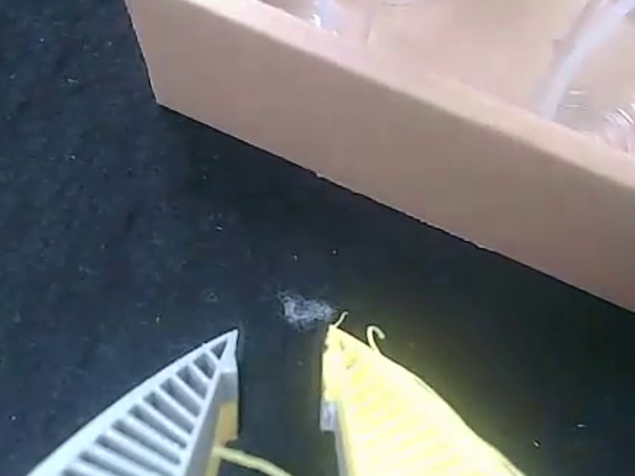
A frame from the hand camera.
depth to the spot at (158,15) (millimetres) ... 137
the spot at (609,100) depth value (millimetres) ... 192
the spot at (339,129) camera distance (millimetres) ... 150
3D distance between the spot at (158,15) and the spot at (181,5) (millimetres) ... 10
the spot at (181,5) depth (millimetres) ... 130
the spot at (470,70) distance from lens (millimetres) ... 192
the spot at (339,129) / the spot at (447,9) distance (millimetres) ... 74
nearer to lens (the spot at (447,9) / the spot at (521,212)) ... spot at (521,212)
